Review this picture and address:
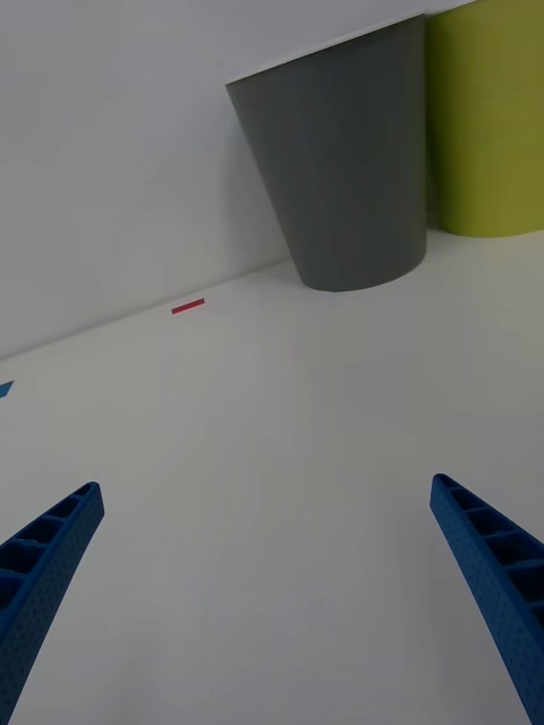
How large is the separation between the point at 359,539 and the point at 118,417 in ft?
0.846

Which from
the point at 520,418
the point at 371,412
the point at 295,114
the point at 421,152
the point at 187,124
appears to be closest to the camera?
the point at 520,418

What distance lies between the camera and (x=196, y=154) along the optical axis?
0.557m

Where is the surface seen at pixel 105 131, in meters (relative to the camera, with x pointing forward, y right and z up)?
(0.523, -0.195, 0.276)

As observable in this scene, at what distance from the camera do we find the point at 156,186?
1.843 feet

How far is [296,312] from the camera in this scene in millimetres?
505

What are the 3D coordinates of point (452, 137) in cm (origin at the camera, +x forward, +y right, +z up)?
(48.5, 20.0, 25.0)

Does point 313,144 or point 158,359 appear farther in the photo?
point 158,359

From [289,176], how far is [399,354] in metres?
0.209

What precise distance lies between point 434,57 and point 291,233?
226 mm

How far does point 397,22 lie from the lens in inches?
14.77

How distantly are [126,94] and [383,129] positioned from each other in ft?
1.002

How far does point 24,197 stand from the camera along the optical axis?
0.533 m

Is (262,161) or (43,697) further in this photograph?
(262,161)

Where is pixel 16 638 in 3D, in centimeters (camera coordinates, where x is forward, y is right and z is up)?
(9.2, -5.3, -5.7)

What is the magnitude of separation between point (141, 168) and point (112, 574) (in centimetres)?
47.0

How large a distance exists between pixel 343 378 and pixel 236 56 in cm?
41.6

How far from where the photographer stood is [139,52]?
498 mm

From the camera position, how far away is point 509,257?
0.469m

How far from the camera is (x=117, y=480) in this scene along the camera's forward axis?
33.6 cm

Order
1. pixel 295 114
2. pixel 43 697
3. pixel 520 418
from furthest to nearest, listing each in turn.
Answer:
pixel 295 114 → pixel 520 418 → pixel 43 697

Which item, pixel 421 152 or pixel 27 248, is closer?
pixel 421 152

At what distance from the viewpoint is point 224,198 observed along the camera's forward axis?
59.3cm
